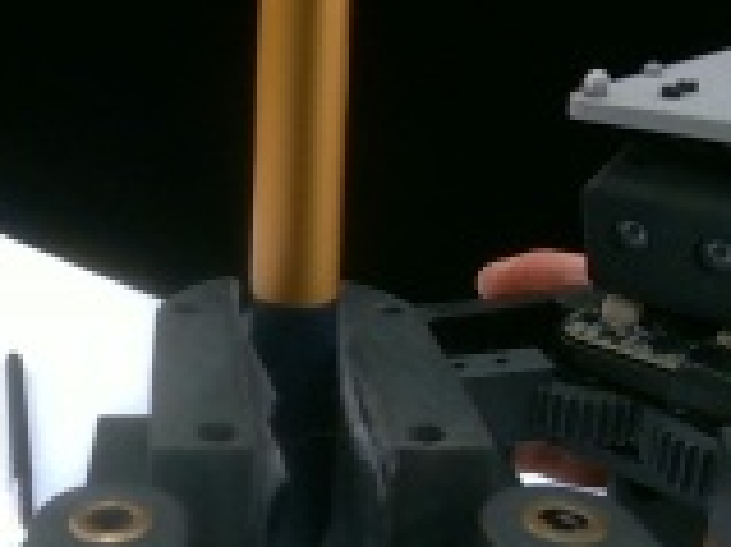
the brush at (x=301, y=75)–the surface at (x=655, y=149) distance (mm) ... 169
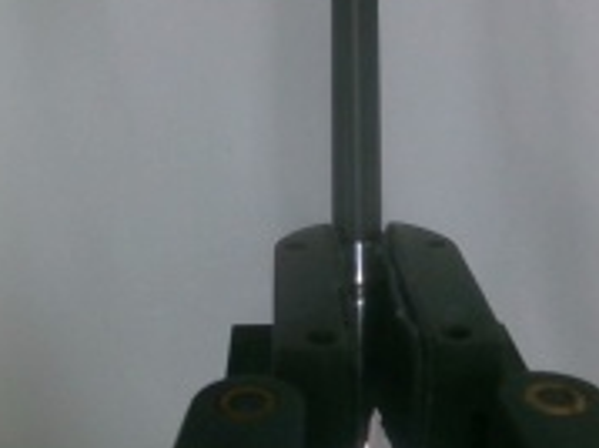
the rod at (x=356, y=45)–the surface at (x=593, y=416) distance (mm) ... 52
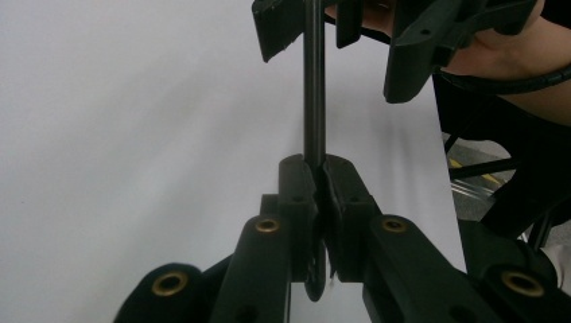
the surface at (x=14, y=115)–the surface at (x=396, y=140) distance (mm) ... 314
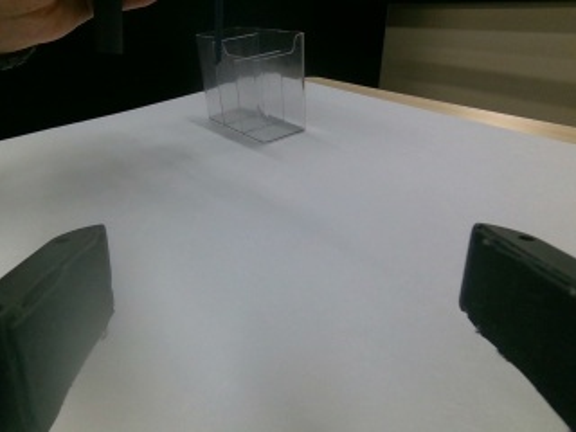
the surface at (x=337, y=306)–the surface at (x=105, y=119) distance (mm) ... 461
